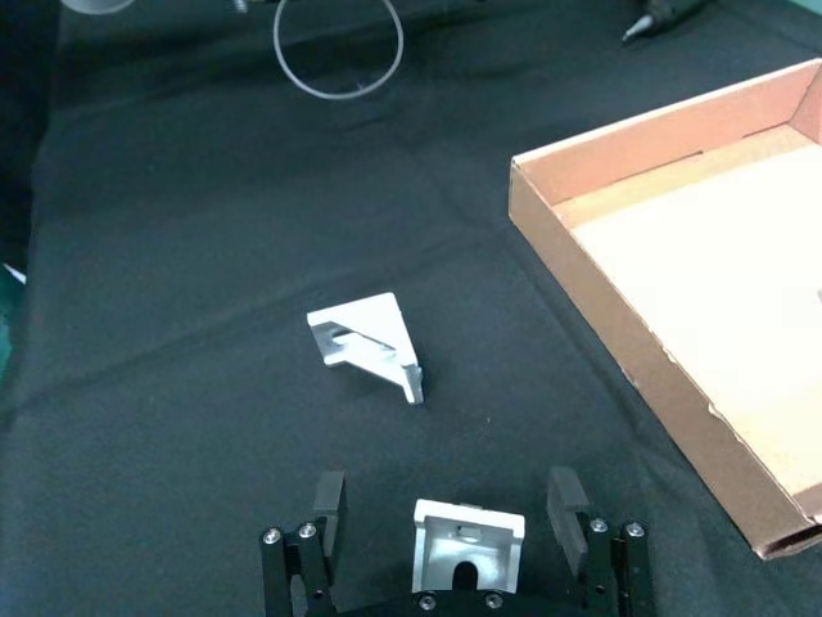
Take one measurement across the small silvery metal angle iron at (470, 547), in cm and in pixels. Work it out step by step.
Physical size ~ 3.5 cm
Edges: (415, 545), (520, 549)
Size in the image = sqrt((520 - 415)**2 + (549 - 545)**2) = 105 px
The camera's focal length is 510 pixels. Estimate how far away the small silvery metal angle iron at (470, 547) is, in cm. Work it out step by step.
Distance from the camera = focal length * physical size / size in the image = 510 * 3.5 / 105 = 17.0 cm
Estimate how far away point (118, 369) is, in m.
0.258
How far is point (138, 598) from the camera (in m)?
0.195
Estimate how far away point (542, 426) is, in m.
0.220
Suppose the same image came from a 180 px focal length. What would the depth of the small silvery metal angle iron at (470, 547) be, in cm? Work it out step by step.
Distance from the camera = focal length * physical size / size in the image = 180 * 3.5 / 105 = 6.0 cm
